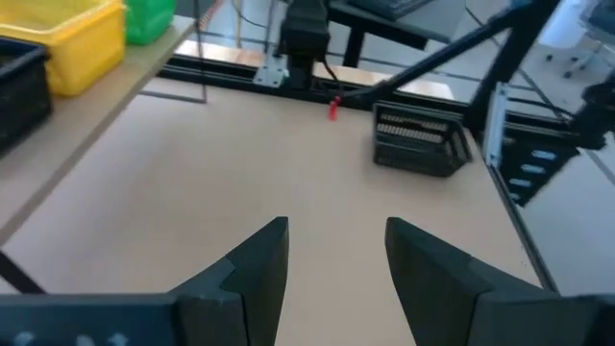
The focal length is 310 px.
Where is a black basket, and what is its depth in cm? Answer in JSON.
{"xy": [419, 137], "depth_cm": 56.1}
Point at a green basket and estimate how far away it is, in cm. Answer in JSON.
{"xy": [150, 13], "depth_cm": 37.3}
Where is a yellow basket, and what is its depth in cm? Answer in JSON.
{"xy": [75, 25], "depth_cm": 26.2}
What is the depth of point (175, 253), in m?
0.351
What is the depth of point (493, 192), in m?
0.499
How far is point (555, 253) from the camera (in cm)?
146.2
